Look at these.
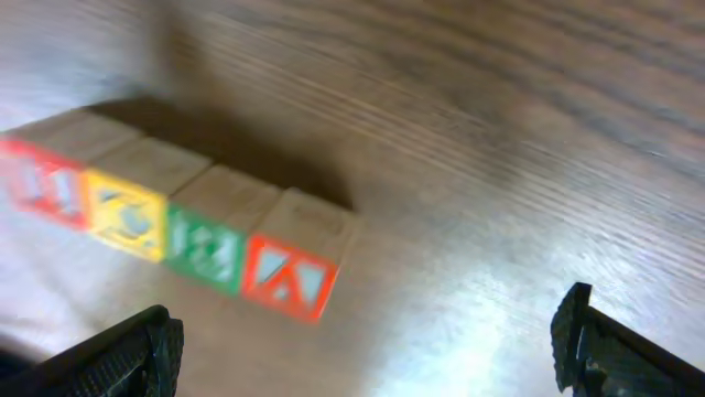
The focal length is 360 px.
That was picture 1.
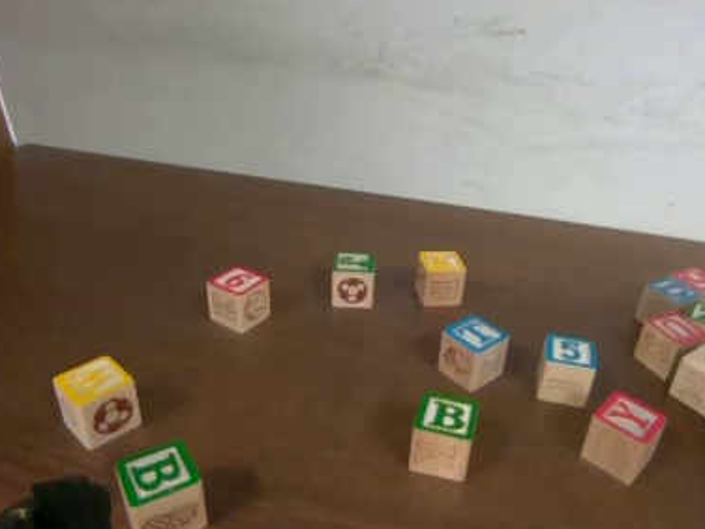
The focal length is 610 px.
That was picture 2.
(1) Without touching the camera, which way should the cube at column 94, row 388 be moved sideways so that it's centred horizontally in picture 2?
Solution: Right
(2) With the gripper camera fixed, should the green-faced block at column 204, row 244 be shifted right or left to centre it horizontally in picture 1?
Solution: Right
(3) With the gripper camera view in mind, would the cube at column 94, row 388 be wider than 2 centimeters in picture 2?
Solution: Yes
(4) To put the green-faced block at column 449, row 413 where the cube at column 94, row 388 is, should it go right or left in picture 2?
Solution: Left
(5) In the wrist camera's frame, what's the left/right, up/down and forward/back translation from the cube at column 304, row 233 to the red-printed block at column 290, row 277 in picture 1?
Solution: Left 0.4 centimeters, down 1.4 centimeters, back 0.2 centimeters
